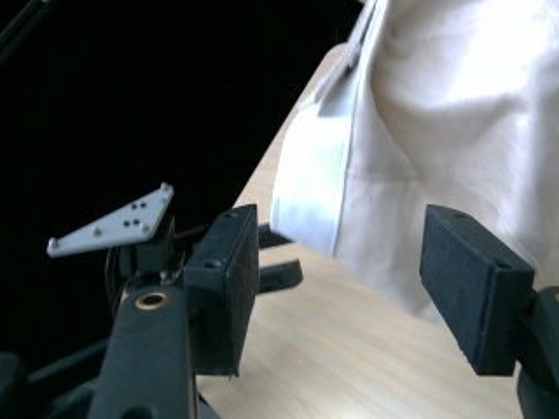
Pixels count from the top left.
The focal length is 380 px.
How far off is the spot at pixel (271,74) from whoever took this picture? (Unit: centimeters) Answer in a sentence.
The z-distance from the camera to the spot at pixel (271,74) is 138.3 centimeters.
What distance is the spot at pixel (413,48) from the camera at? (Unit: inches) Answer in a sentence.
From the lens, the spot at pixel (413,48) is about 6.5 inches away.
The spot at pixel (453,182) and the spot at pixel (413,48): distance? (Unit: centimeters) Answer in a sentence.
The spot at pixel (413,48) lies at a distance from the spot at pixel (453,182) of about 6.3 centimeters.
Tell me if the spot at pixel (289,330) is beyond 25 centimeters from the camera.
Yes.
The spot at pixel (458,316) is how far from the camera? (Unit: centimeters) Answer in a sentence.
From where the picture was taken, the spot at pixel (458,316) is about 8.1 centimeters away.
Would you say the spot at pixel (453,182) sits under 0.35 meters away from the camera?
Yes.
